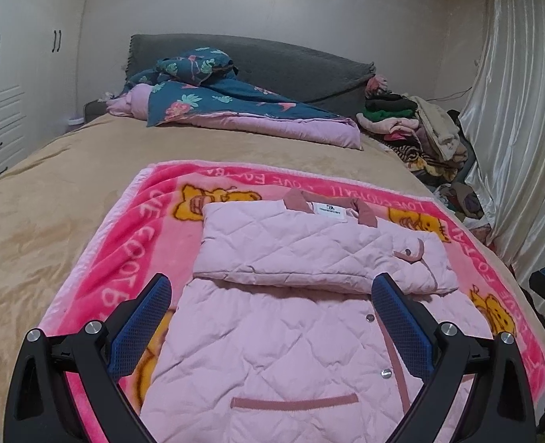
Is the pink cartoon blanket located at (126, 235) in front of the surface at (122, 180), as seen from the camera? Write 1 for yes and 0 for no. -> 1
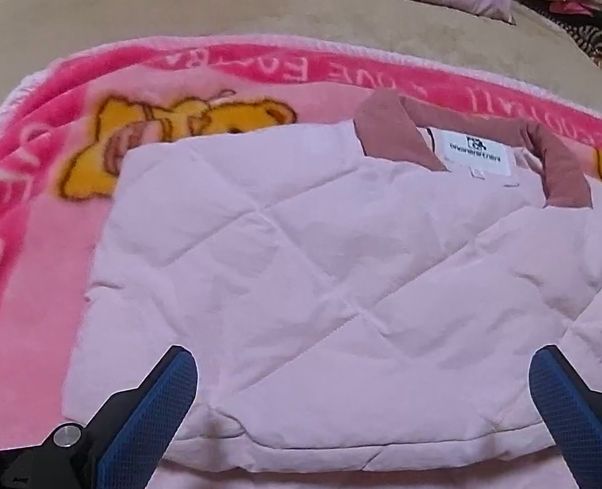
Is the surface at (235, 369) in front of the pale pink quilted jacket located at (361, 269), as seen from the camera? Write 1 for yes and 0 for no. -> 1
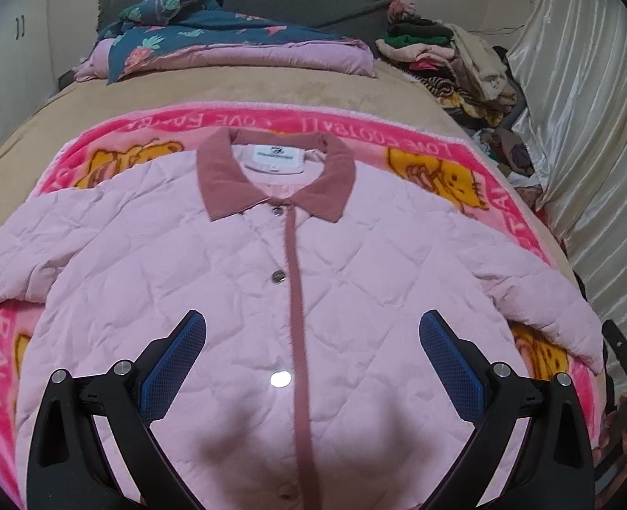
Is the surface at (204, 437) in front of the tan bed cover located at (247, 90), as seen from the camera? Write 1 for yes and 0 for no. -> 1
